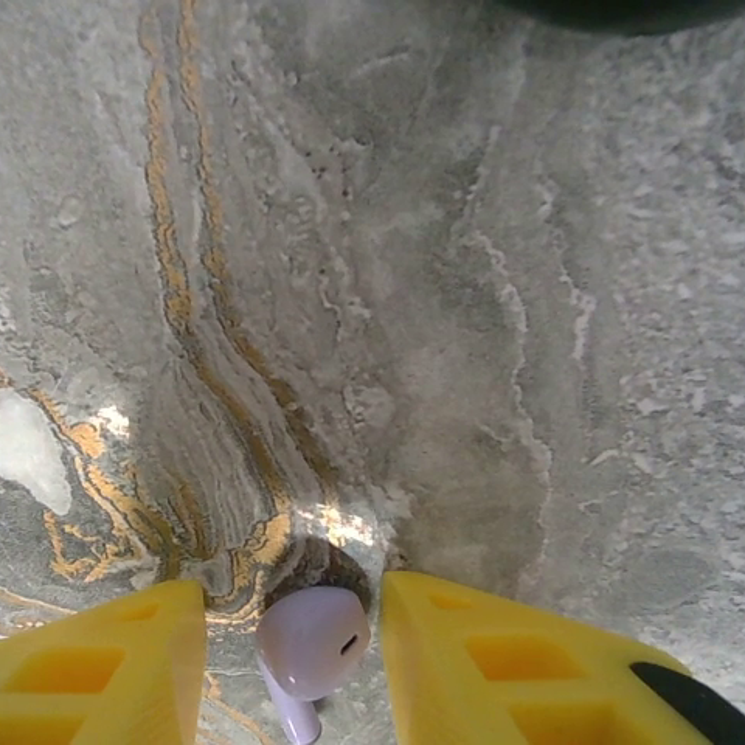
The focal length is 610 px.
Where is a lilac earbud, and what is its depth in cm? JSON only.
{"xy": [312, 635], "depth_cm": 8.8}
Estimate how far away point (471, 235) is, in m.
0.07
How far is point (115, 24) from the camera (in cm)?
6.7
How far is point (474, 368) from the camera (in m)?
0.08
